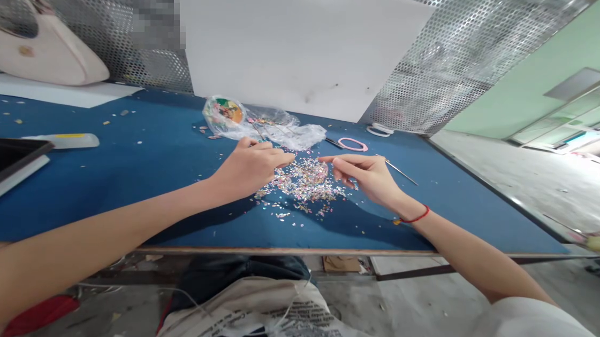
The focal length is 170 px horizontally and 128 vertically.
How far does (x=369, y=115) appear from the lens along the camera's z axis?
27.43 inches

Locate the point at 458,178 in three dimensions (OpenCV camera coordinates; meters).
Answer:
(0.449, 0.038, 0.505)

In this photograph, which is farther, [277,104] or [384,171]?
[277,104]

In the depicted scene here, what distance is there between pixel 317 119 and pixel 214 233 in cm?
59.5

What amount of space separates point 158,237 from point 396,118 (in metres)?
0.852

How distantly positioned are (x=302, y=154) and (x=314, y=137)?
7.5 centimetres

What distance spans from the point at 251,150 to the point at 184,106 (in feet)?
1.462

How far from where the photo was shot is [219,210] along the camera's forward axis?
0.792 feet

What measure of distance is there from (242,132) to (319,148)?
0.677 feet

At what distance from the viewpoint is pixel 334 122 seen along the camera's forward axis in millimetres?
657

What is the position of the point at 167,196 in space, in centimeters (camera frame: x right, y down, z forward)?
(-15.7, 4.3, 19.4)

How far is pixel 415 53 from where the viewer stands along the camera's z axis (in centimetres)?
51.6

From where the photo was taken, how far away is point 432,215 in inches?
9.93

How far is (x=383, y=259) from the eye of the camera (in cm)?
107.7

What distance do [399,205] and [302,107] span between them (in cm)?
54.5

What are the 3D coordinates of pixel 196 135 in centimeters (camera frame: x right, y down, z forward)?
(-24.2, -10.3, 38.4)

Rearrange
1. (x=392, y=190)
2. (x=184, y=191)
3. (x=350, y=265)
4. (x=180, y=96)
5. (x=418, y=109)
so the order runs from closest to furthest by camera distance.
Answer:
(x=184, y=191) → (x=392, y=190) → (x=180, y=96) → (x=418, y=109) → (x=350, y=265)

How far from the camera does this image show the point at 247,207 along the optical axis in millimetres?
257

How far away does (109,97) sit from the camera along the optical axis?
431 millimetres

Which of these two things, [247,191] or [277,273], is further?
[277,273]

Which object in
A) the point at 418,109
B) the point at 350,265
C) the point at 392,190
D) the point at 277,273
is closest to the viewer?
the point at 392,190

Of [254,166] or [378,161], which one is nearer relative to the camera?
[254,166]

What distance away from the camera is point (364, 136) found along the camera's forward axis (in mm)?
595
